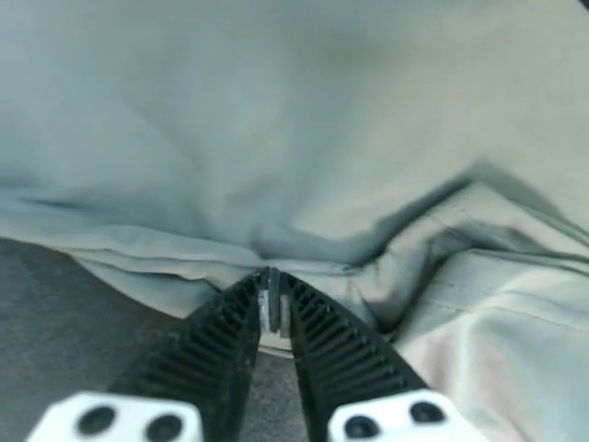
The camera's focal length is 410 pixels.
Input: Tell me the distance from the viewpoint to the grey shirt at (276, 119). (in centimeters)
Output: approx. 12.9 cm
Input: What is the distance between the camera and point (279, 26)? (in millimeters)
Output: approx. 118 mm
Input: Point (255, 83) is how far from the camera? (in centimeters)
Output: approx. 12.4 cm
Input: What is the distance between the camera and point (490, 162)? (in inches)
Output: approx. 5.2 in
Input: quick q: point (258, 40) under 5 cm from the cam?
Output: no
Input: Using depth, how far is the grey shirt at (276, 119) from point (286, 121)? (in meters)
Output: approx. 0.003 m
